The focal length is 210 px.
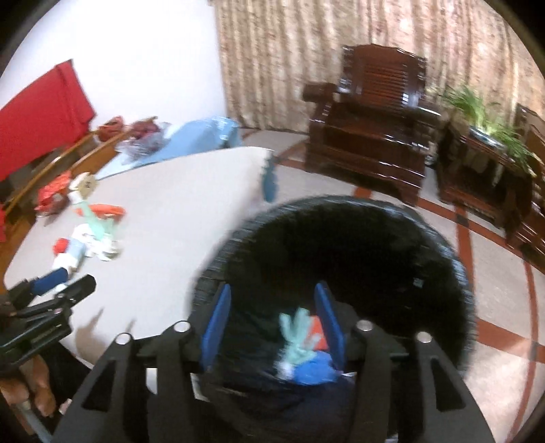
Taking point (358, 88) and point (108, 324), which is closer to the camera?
point (108, 324)

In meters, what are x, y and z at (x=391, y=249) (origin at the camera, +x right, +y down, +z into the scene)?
(0.178, 0.026, 0.278)

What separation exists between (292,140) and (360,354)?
2096mm

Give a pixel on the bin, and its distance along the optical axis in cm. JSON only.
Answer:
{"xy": [443, 245], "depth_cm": 21.4}

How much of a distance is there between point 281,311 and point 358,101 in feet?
5.41

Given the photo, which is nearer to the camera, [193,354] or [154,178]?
[193,354]

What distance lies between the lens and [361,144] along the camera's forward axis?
1065 millimetres

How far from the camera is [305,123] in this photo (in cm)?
202.2

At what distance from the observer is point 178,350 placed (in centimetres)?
6.2

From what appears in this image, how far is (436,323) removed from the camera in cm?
19.8

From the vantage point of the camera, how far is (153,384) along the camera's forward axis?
16.3 cm

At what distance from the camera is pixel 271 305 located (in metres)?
0.36

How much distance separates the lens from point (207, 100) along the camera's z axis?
2.09 m

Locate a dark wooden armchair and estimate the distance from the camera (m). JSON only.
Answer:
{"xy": [371, 130], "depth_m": 1.082}

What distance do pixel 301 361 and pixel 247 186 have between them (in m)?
0.38

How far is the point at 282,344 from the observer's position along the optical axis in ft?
1.21

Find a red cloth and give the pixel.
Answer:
[44,112]

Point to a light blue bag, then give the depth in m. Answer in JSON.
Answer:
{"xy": [204, 133], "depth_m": 0.825}

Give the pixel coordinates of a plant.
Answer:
(484, 116)

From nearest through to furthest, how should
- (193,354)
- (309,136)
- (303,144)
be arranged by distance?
(193,354) → (309,136) → (303,144)

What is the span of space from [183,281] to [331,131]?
119.8 centimetres

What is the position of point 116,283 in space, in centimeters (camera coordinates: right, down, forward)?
(-26.3, 8.7, 27.1)
